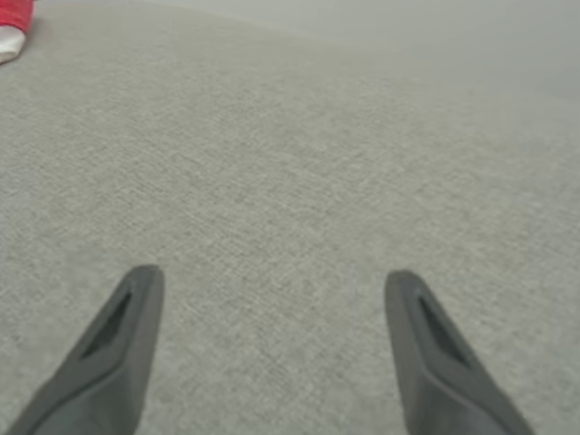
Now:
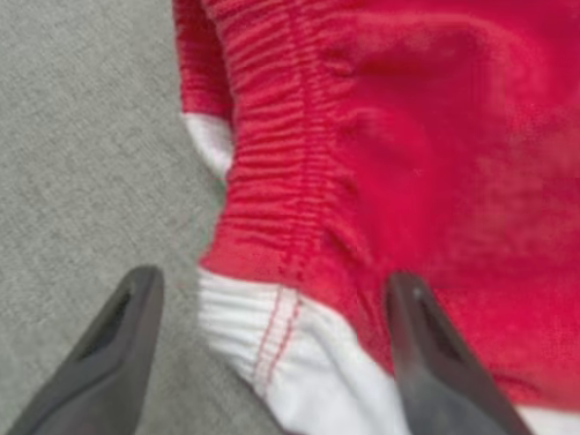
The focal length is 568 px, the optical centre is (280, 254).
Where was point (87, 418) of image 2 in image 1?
on the gripper
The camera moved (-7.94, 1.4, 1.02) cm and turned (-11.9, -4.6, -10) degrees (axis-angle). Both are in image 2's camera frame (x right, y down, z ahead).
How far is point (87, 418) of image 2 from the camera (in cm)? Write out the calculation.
Same point in image 1: it moves with the camera, so can't triangulate
Estimated depth: about 7.3 cm
